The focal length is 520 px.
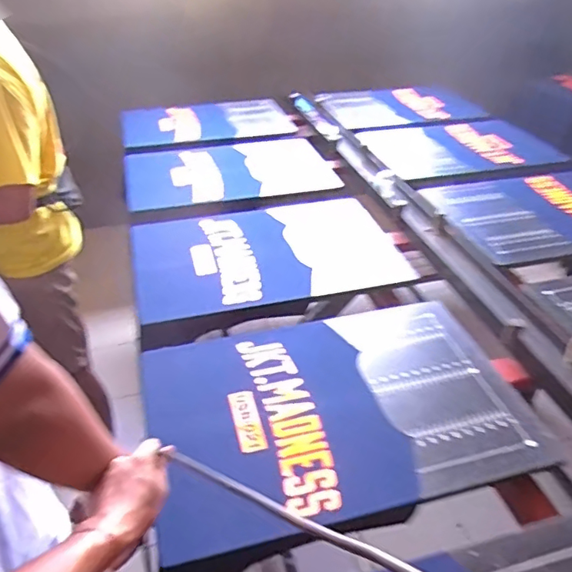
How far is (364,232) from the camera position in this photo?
137.5 centimetres

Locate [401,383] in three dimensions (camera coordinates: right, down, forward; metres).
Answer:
(0.202, 0.170, 0.915)

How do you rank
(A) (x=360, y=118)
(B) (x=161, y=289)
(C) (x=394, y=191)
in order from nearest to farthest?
(B) (x=161, y=289) < (C) (x=394, y=191) < (A) (x=360, y=118)

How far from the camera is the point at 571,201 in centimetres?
155.3

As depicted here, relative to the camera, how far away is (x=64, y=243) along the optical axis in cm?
139.1

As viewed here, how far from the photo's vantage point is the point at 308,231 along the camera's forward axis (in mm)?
1343

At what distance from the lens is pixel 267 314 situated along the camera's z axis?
1.093 m

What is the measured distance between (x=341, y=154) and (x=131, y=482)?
4.425 feet

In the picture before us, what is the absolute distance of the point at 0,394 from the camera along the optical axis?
423 mm

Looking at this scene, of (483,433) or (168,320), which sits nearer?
(483,433)

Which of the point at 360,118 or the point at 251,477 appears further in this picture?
the point at 360,118

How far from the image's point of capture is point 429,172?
169.0cm

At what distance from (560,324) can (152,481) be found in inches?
32.99

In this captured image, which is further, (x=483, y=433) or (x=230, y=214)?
(x=230, y=214)

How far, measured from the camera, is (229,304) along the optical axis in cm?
110.7

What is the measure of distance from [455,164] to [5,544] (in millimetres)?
1633

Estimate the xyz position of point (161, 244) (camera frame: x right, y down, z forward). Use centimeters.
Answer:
(-30.1, -10.0, 127.1)

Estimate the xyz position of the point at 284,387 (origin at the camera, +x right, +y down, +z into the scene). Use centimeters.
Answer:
(-0.2, 17.5, 90.1)

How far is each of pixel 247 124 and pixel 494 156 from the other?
2.936 feet

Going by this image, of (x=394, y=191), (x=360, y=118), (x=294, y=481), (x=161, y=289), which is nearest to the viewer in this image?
(x=294, y=481)

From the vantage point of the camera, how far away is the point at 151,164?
66.96 inches

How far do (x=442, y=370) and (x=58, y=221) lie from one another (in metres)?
1.019

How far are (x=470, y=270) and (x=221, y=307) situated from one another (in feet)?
1.763
